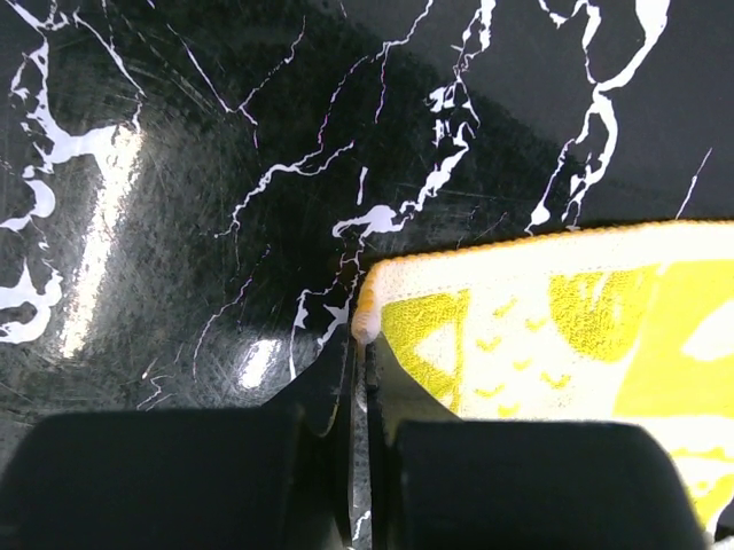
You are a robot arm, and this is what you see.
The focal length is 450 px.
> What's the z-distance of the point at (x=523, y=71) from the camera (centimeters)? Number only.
13.2
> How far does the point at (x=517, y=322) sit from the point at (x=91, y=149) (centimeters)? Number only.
14.4
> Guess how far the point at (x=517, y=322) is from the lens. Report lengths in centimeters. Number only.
16.3
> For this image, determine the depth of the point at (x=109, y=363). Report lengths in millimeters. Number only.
139
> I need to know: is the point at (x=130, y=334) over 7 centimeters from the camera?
yes
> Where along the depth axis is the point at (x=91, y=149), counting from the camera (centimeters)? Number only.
11.5
